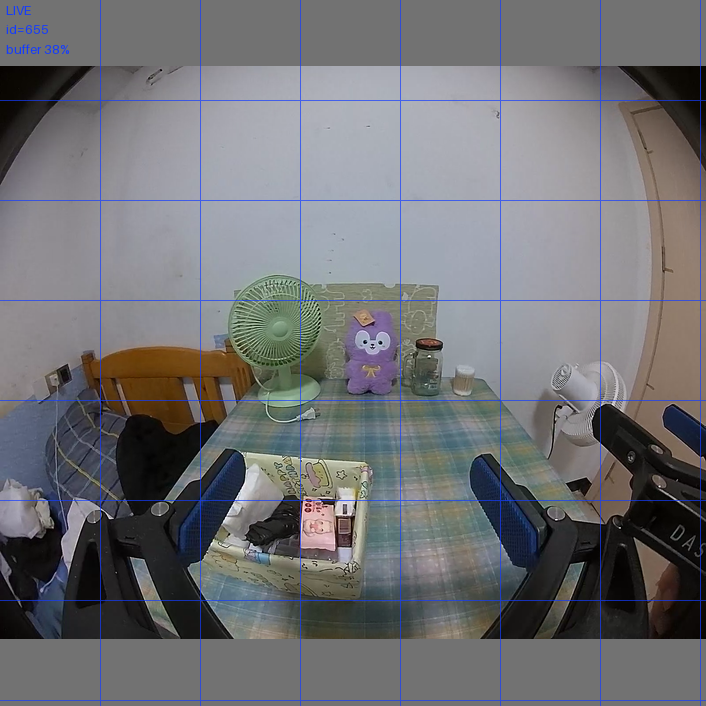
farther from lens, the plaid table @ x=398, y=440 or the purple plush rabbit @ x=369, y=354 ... the purple plush rabbit
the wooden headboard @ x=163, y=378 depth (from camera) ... 81 cm
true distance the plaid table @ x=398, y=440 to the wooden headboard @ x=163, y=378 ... 85 cm
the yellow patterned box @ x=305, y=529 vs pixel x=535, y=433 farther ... pixel x=535, y=433
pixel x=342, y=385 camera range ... 78 cm
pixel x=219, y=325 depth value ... 76 cm
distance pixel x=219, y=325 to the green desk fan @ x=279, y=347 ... 33 cm
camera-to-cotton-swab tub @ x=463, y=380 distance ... 68 cm
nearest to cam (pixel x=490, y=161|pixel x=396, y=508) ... pixel x=396, y=508
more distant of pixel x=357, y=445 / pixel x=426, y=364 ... pixel x=426, y=364
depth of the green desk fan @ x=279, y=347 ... 57 cm
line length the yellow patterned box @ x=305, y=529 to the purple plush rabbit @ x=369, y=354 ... 48 cm
